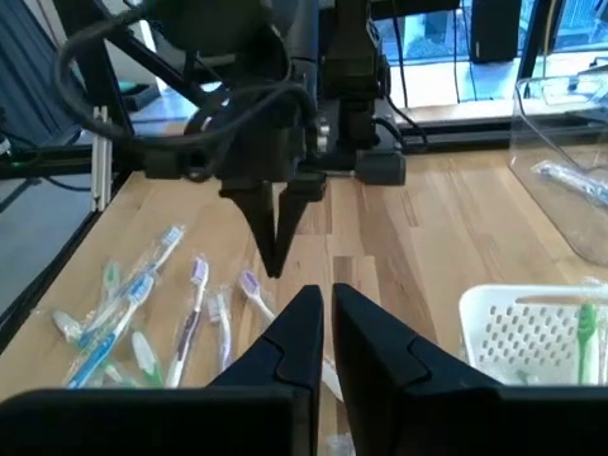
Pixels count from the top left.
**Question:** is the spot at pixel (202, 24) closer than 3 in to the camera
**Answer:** No

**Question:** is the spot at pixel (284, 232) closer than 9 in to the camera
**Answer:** No

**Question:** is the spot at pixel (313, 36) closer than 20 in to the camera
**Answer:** Yes

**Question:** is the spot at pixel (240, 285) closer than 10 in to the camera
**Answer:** No

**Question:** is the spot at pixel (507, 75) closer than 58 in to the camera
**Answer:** No

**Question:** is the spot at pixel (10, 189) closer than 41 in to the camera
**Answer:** No

